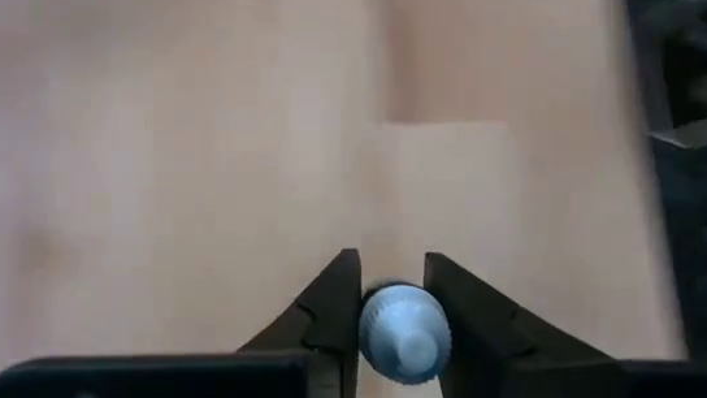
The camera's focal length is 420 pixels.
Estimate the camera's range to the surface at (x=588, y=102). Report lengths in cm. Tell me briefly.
The surface at (x=588, y=102) has a depth from the camera of 15.3 cm.
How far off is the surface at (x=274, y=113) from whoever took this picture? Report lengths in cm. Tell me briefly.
Looking through the camera, the surface at (x=274, y=113) is about 15.0 cm away.
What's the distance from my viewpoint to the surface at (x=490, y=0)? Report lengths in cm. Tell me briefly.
Measured from the camera, the surface at (x=490, y=0) is 15.9 cm away.
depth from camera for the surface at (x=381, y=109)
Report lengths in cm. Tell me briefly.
The camera is separated from the surface at (x=381, y=109) by 15.1 cm.
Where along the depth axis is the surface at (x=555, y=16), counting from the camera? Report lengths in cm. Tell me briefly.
The depth of the surface at (x=555, y=16) is 15.9 cm.
